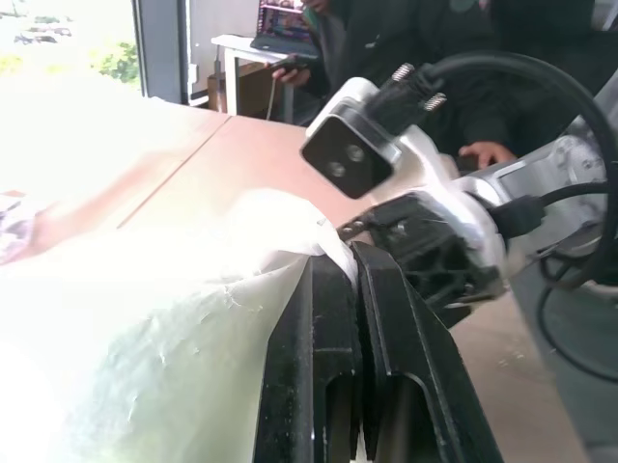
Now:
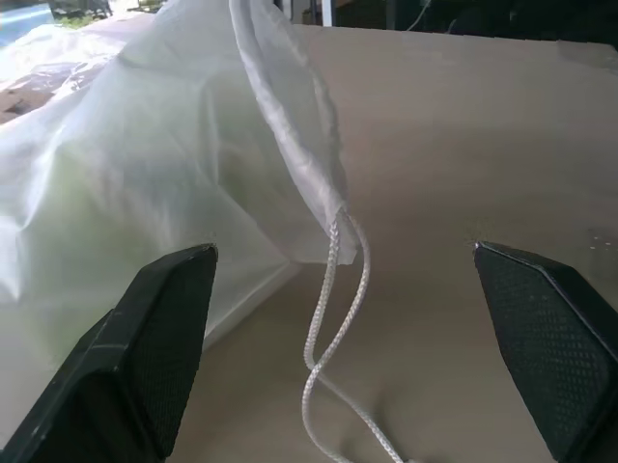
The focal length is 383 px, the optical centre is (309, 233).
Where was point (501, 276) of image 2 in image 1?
on the gripper
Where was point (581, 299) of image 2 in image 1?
on the gripper
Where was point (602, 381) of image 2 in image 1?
on the gripper
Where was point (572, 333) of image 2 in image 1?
on the gripper
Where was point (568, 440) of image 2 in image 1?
on the gripper
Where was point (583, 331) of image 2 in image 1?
on the gripper
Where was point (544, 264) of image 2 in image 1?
on the gripper
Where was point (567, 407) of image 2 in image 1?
on the gripper
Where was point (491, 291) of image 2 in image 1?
on the gripper
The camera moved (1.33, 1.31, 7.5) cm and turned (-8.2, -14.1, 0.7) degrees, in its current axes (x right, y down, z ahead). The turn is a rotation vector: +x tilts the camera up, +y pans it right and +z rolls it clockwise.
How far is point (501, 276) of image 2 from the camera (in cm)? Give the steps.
Same point in image 1: it moves with the camera, so can't triangulate
Estimated depth: about 8.9 cm
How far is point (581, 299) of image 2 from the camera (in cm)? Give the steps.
Same point in image 1: it moves with the camera, so can't triangulate
Estimated depth: about 6.6 cm
